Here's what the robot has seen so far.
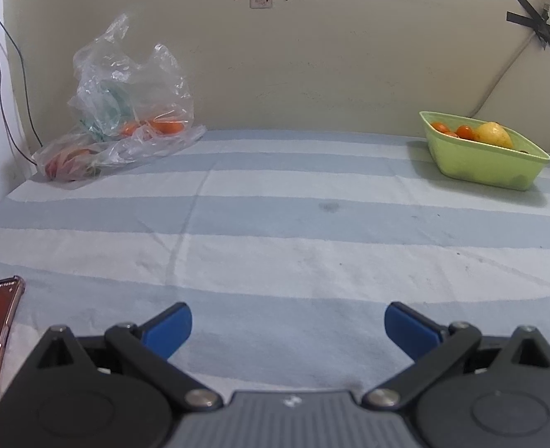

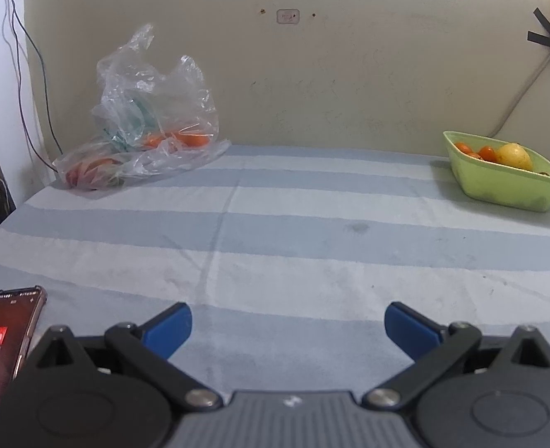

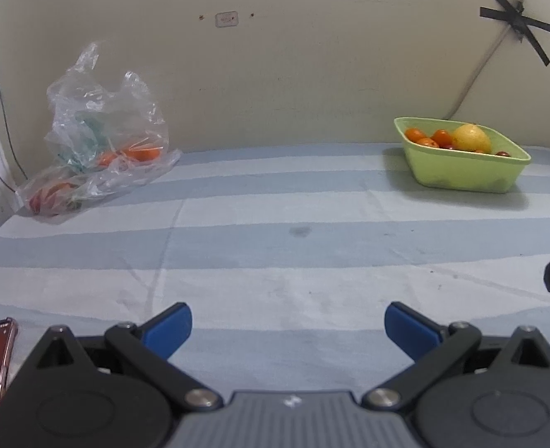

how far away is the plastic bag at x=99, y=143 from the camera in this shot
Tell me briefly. The depth of the plastic bag at x=99, y=143 is 444 mm.
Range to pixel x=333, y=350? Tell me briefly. From the lens, pixel x=333, y=350 is about 190 mm away.
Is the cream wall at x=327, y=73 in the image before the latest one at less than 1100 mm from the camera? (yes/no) yes
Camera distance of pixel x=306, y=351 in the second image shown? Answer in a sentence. The estimated depth of pixel x=306, y=351 in the second image shown from the camera is 184 mm.
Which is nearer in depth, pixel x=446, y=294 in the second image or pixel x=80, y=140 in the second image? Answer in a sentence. For pixel x=446, y=294 in the second image versus pixel x=80, y=140 in the second image, closer to the camera is pixel x=446, y=294 in the second image.
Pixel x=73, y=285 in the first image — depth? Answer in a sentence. Measured from the camera, pixel x=73, y=285 in the first image is 223 mm away.
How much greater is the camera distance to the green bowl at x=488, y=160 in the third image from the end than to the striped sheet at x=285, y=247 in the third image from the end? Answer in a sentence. From the camera, the green bowl at x=488, y=160 in the third image from the end is more distant than the striped sheet at x=285, y=247 in the third image from the end by 50 mm.
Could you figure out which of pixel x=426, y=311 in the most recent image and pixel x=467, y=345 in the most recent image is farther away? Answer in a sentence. When pixel x=426, y=311 in the most recent image and pixel x=467, y=345 in the most recent image are compared by camera distance, the farther is pixel x=426, y=311 in the most recent image.
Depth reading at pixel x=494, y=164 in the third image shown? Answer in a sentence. The distance between the camera and pixel x=494, y=164 in the third image shown comes out to 293 mm.
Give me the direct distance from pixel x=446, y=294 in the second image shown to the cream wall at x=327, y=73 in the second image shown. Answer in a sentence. The distance from pixel x=446, y=294 in the second image shown to the cream wall at x=327, y=73 in the second image shown is 390 mm.
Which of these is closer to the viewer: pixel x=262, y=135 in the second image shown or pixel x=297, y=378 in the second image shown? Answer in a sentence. Of pixel x=262, y=135 in the second image shown and pixel x=297, y=378 in the second image shown, the shallower in depth is pixel x=297, y=378 in the second image shown.
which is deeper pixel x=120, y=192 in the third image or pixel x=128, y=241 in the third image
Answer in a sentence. Out of pixel x=120, y=192 in the third image and pixel x=128, y=241 in the third image, the one further from the camera is pixel x=120, y=192 in the third image.
